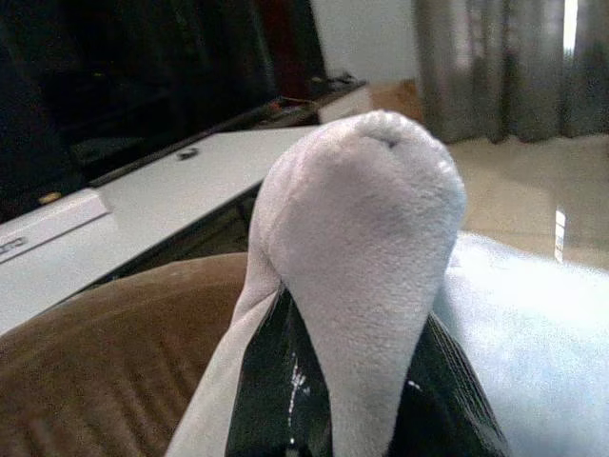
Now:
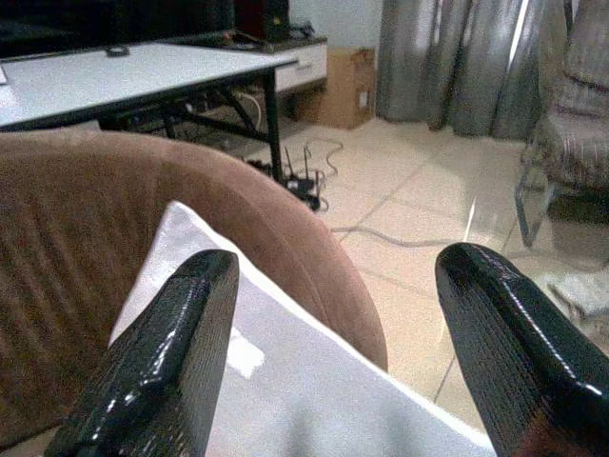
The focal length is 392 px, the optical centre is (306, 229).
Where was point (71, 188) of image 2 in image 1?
[193, 325]
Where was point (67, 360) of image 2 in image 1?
out of view
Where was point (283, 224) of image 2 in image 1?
hidden
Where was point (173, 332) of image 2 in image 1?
on the gripper
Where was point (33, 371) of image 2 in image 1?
out of view
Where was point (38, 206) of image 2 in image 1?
[168, 348]
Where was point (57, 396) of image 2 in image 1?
out of view
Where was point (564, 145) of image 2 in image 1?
out of view
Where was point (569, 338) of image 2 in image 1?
on the gripper
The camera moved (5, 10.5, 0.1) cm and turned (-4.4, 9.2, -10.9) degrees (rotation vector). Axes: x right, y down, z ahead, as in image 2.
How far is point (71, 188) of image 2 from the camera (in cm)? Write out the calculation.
In image 1: (193, 325)
Lens distortion: small
Corrected for the turn = (193, 325) rotated by (4.4, -9.2, 10.9) degrees = (109, 269)
Parallax in y = 269 - 188 = 81 px
Pixels from centre = 269 - 229 = 40 px
Depth = (focal length * move down - pixels from centre * move ahead) / parallax = (392 * 10.5 - 40 * 0.1) / 81 = (4116 - 4) / 81 = 4112 / 81 = 50.8 cm
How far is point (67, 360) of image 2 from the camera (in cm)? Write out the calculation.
In image 1: out of view, so can't triangulate
Estimated depth ~ 51.6 cm
